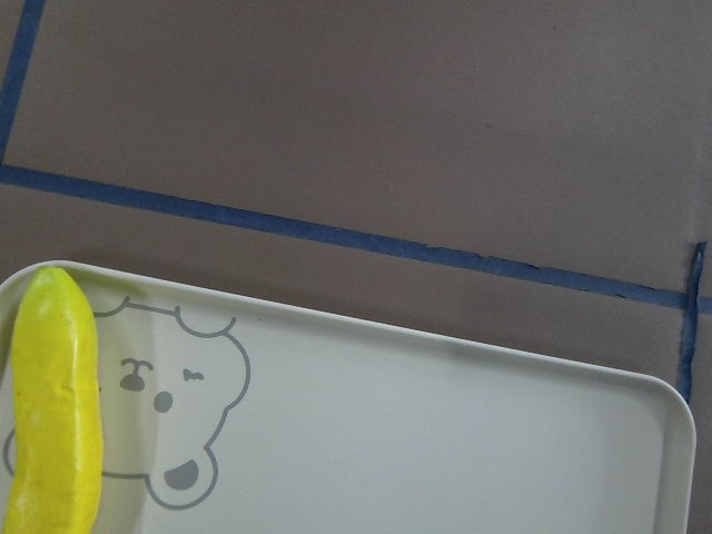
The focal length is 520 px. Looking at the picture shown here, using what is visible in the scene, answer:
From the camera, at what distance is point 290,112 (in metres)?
0.29

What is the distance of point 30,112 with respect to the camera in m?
0.27

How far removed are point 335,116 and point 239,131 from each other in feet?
0.18

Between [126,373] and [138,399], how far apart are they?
1.5cm

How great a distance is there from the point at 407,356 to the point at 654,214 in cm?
17.7

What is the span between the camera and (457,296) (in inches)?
11.52

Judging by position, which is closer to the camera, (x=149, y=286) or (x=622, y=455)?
(x=149, y=286)

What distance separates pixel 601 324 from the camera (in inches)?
11.92

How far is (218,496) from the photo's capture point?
26.3cm

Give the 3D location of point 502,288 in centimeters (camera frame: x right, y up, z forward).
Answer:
(8.4, -1.1, 29.7)

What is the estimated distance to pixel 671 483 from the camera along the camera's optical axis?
0.29 meters

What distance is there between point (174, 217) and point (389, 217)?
117mm

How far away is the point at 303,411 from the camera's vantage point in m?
0.27

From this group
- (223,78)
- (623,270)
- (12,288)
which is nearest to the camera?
(12,288)

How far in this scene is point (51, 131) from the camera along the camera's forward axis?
27.2 centimetres

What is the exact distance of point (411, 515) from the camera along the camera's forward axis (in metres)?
0.28

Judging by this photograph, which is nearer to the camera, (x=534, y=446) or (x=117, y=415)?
(x=117, y=415)

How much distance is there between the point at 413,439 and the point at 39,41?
0.962 feet

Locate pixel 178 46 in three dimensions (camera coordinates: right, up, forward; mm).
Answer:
(-98, 124, 285)

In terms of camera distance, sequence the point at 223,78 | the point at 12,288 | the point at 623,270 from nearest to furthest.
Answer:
1. the point at 12,288
2. the point at 223,78
3. the point at 623,270

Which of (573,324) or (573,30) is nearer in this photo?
(573,324)

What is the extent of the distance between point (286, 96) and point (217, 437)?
0.618 feet

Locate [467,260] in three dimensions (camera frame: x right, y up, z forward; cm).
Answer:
(6.4, 0.5, 29.6)
